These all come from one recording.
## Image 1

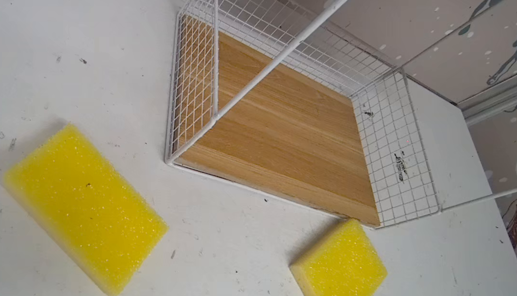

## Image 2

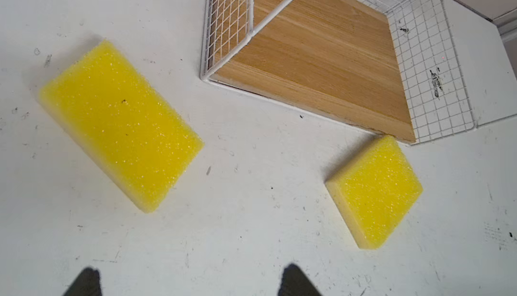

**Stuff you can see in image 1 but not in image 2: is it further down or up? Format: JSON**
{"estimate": "up"}

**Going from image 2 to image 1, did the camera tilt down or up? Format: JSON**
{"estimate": "up"}

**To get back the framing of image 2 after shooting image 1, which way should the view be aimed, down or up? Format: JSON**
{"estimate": "down"}

